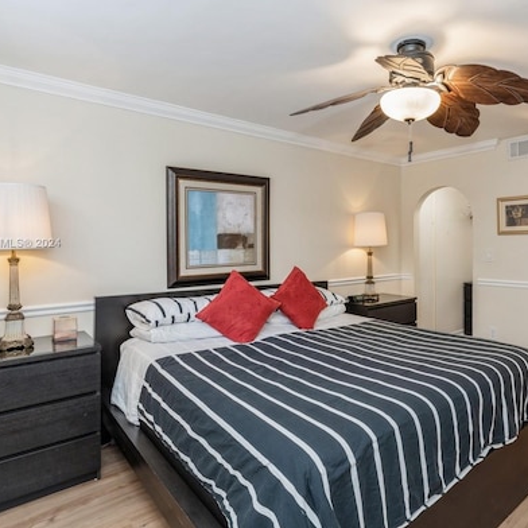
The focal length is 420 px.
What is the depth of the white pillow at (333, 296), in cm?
370.8
